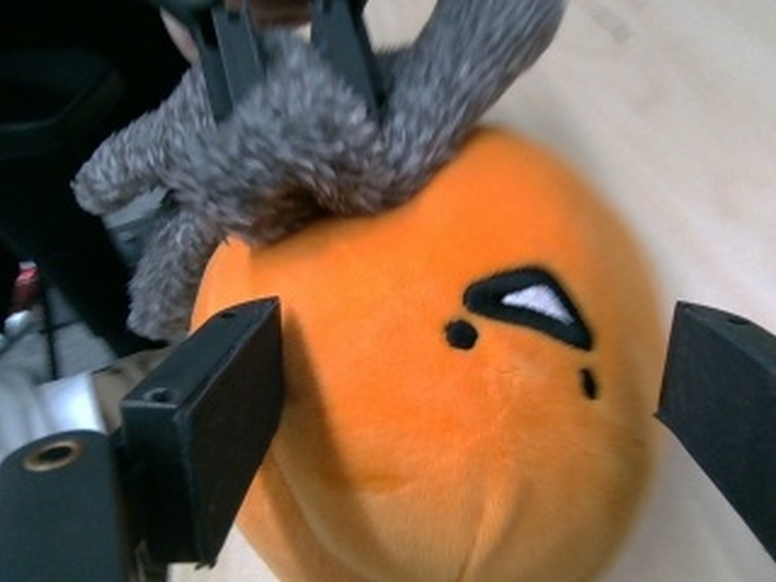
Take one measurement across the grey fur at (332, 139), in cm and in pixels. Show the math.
Physical size ≈ 5.0 cm
Endpoints: (268, 32), (376, 211)
Apparent size = √((376 − 268)² + (211 − 32)²) = 209 px
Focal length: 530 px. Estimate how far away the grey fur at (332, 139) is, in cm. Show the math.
Depth = focal length × physical size / apparent size = 530 × 5.0 / 209 = 12.7 cm
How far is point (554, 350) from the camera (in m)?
0.12
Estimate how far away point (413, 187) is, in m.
0.13
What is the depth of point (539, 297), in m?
0.12
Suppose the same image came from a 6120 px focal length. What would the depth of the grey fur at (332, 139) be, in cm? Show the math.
Depth = focal length × physical size / apparent size = 6120 × 5.0 / 209 = 146.4 cm
